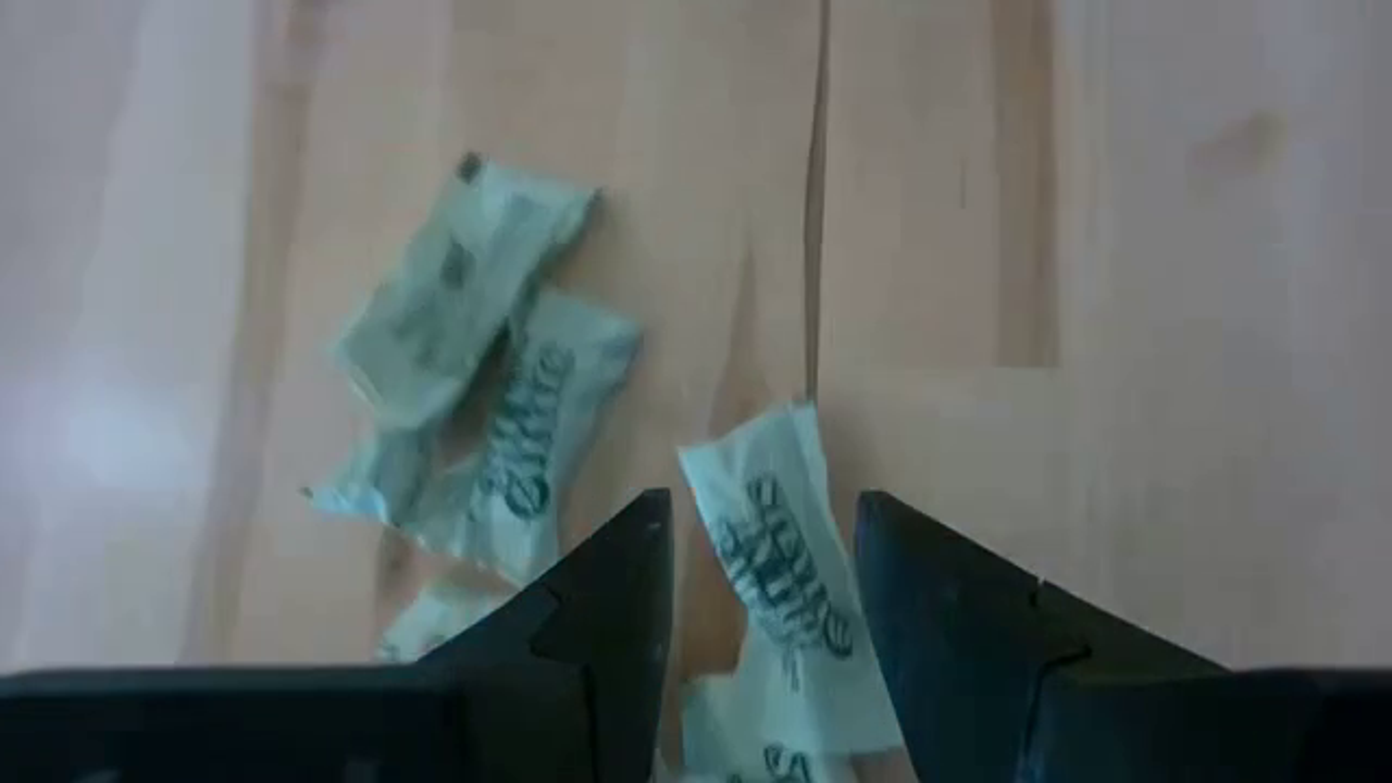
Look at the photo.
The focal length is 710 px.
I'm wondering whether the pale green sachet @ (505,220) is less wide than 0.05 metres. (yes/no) Yes
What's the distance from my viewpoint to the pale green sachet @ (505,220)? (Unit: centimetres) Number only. 14.6
